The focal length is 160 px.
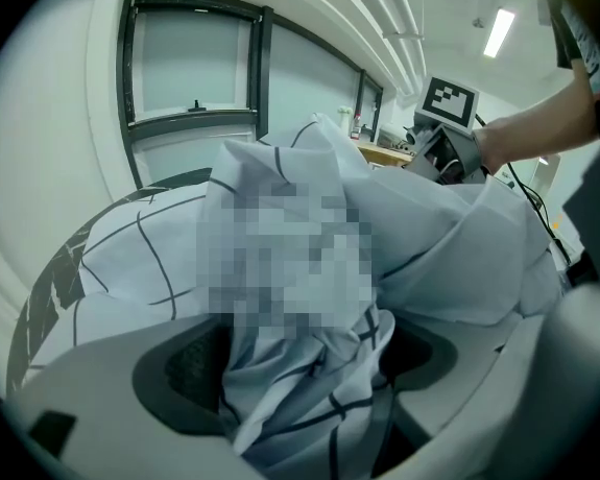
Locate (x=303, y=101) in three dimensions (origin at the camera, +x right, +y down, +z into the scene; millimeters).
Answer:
(27, -1292, 1177)

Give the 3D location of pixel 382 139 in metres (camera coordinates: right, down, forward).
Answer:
(0.753, -0.917, 1.185)

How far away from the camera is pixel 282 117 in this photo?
1.129m

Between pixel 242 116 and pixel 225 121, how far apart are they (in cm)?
13.1

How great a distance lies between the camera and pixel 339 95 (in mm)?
1451

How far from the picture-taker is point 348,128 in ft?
3.565

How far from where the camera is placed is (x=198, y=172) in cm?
38.3

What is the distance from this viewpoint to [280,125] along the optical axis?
1.161 m

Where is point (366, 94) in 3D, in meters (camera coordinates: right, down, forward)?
(1.057, -2.299, 1.817)

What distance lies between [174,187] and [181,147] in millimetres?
765

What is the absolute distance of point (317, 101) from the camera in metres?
1.289

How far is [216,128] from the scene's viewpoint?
837 mm

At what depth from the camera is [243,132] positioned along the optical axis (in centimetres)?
98.9

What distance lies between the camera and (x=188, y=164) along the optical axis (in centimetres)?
83.8

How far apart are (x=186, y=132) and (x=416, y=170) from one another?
1.154m
